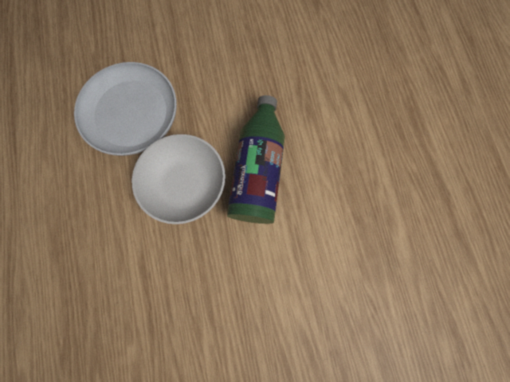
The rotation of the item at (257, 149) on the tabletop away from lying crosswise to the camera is 82°.
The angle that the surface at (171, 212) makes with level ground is 43°.
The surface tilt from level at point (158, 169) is 34°.
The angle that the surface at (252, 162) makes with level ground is 12°.
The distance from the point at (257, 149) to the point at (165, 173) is 15.8 cm.
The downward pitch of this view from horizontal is 76°.
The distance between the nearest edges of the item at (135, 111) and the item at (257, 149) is 11.0 cm.
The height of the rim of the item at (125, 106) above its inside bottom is 2.0 cm.
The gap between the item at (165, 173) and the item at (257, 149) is 1.1 cm.
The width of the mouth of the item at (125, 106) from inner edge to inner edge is 15.7 cm.
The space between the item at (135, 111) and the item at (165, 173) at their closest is 0.9 cm.
